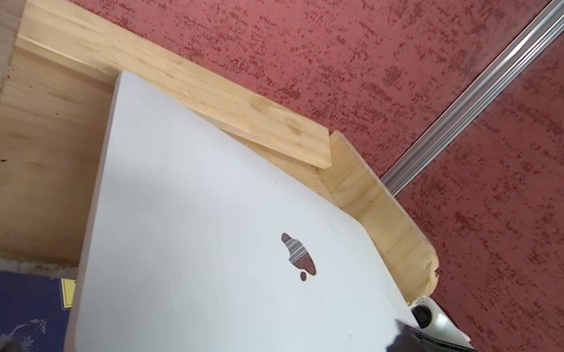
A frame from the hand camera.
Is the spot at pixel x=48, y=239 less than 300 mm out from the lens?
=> yes
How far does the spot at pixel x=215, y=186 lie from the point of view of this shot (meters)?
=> Maybe 0.251 m.
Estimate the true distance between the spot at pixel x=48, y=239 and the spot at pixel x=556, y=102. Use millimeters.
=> Around 844 mm.
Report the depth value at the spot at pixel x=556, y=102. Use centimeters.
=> Somewhere near 76.4 cm.
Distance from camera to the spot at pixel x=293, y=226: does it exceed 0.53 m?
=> no
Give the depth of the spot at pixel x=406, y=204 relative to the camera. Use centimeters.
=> Its depth is about 91.0 cm.
